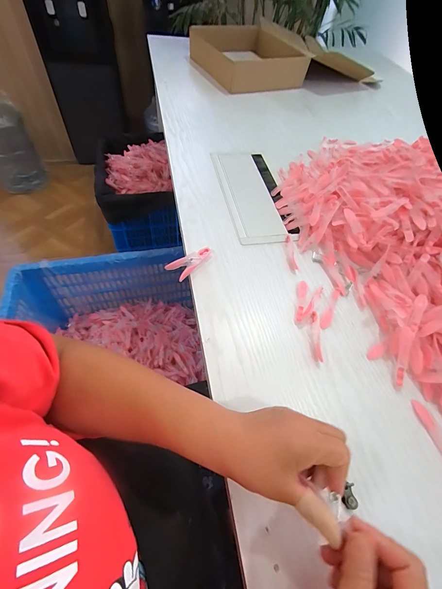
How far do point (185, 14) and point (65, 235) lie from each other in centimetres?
107.7

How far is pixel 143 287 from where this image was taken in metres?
0.998

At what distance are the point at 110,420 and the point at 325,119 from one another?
886 mm

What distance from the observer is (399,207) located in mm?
457

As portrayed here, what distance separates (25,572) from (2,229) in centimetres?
171.5

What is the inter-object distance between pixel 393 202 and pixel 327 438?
15.35 inches

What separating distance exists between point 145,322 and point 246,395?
0.678 metres

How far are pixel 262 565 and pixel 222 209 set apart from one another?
47.9 centimetres

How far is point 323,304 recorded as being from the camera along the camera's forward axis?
1.376ft

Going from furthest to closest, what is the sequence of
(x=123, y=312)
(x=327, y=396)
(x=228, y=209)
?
(x=123, y=312)
(x=228, y=209)
(x=327, y=396)

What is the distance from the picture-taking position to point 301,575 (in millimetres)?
251

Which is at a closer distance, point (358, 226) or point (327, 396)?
point (327, 396)

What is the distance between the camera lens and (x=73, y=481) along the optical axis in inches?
8.26

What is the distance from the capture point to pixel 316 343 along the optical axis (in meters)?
0.380

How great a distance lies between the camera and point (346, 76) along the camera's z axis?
91.4 cm

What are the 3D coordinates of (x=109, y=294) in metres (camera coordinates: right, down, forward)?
(-0.393, 0.001, 1.000)

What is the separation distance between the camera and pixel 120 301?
1030mm

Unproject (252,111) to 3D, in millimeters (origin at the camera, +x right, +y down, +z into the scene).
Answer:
(84, -491, 763)

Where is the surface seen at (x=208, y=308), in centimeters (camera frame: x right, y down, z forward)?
(-1.9, 2.0, 41.1)

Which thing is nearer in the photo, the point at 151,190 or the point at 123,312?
the point at 123,312

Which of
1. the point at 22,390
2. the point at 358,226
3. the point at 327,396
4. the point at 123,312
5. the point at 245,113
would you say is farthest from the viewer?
the point at 123,312

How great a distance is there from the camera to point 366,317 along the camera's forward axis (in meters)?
0.417

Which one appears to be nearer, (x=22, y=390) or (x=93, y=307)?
(x=22, y=390)
